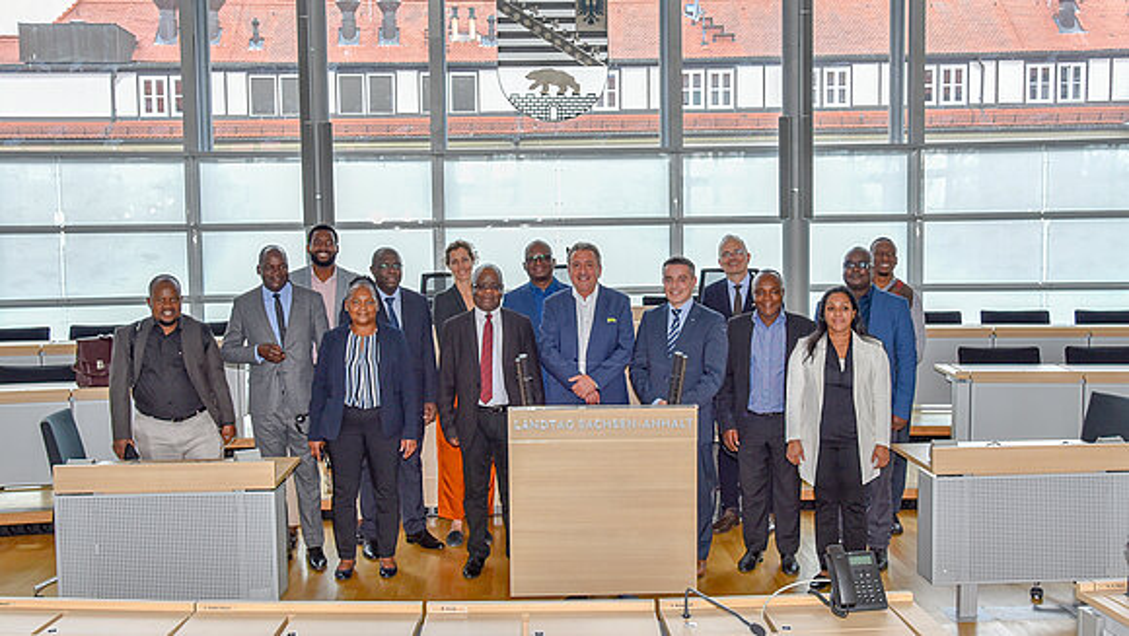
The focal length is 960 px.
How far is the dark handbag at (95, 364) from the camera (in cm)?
694.5
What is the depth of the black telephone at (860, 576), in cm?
293.2
